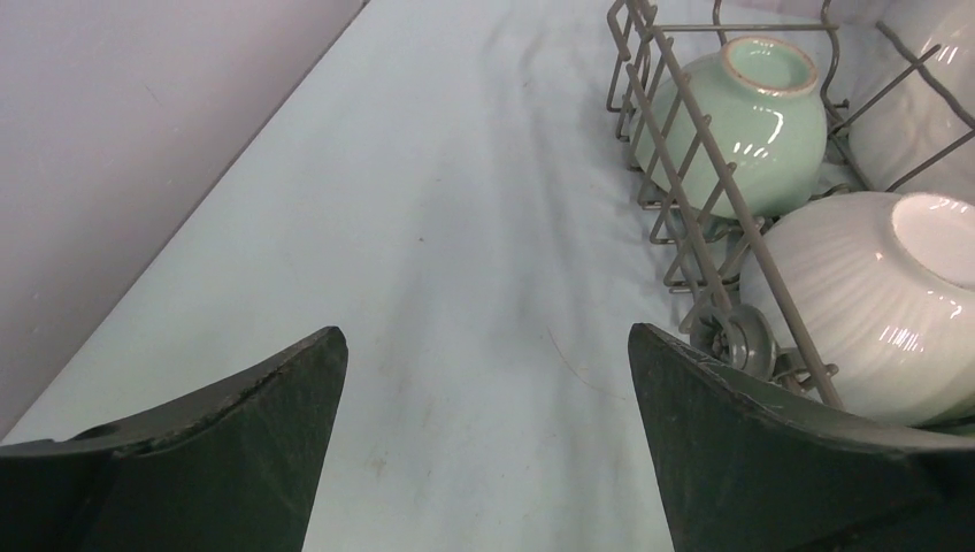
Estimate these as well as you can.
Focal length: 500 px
Query: Relative to my fingertips, how far to the side is the white bowl at (872, 250), in inches?
Result: 6.6 in right
Query: Tell me the sideways offset of the rack at (726, 324) relative to the end effector. (Unit: inches)
Result: 3.3 in right
Query: How far ahead along the tool axis is the white bowl at (872, 250) from the TCP, in inches?
Result: Roughly 2.4 in
Query: Along the approach direction, how far must the gripper still advance to reach the rack at (726, 324), in inches?
Result: Roughly 0.6 in
